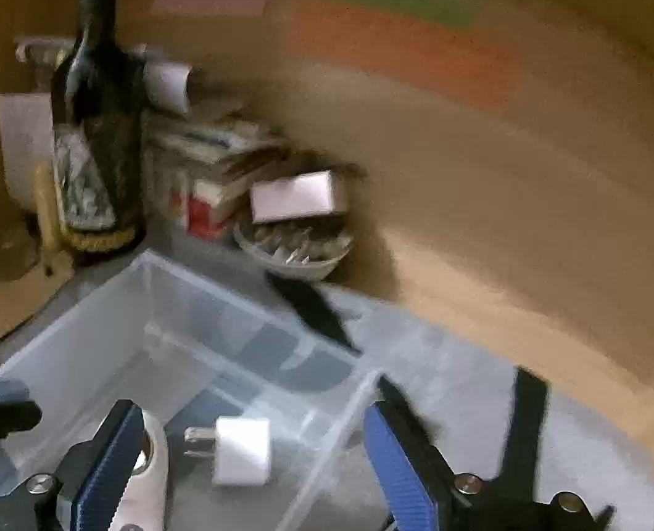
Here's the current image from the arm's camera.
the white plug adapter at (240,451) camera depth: 17.3 cm
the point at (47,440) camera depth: 17.0 cm
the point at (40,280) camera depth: 29.3 cm
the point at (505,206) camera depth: 32.8 cm
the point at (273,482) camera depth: 19.9 cm
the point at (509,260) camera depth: 34.7 cm
